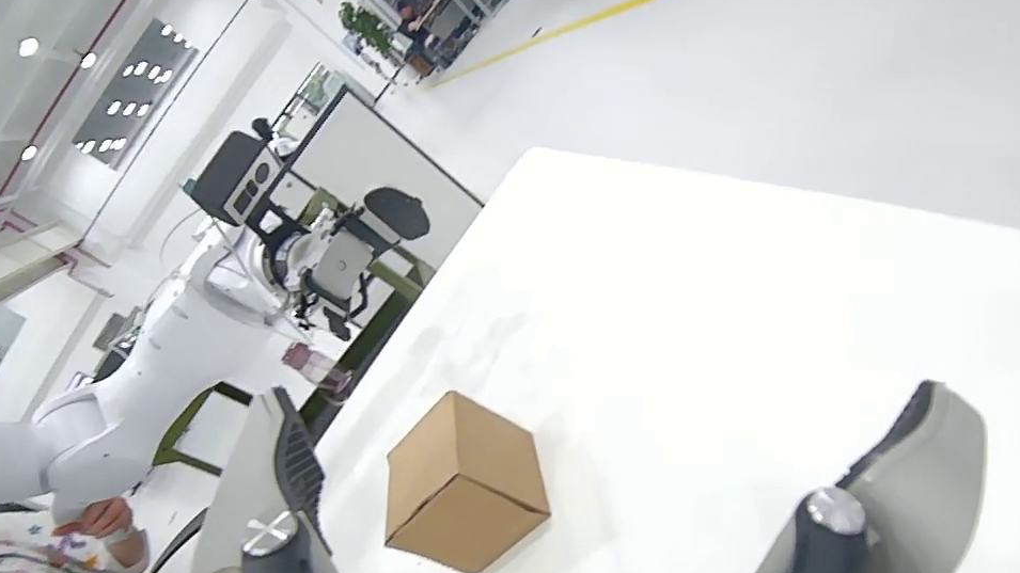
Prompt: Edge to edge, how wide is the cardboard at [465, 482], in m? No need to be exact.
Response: 0.12

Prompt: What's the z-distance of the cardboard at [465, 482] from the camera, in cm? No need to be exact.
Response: 32

